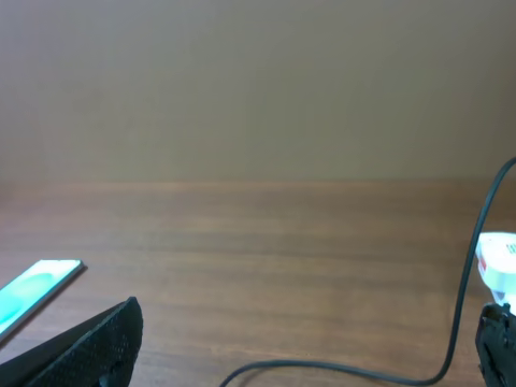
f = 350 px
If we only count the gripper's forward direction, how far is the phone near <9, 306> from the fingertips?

~21.8 cm.

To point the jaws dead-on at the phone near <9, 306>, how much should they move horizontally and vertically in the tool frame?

Left 33.2 cm, then down 20.0 cm.

